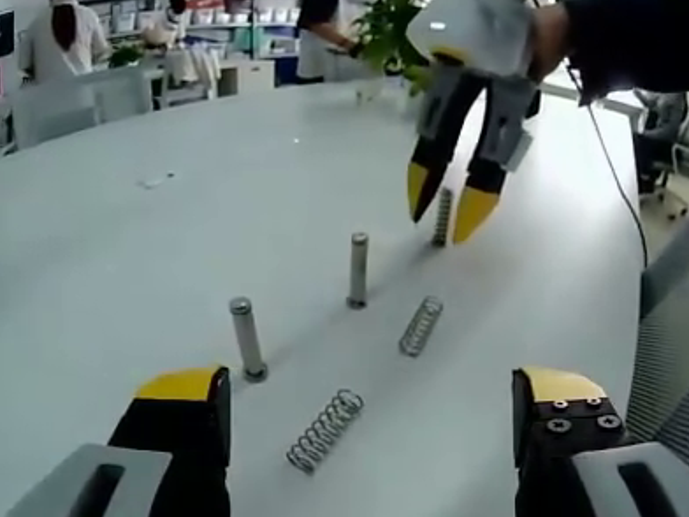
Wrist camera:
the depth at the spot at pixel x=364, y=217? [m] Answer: 0.41 m.
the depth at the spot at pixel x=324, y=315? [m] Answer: 0.27 m.
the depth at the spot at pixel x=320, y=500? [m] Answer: 0.15 m.
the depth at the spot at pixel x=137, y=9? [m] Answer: 2.74 m.
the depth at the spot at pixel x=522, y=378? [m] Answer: 0.10 m.
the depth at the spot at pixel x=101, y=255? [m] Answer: 0.32 m.
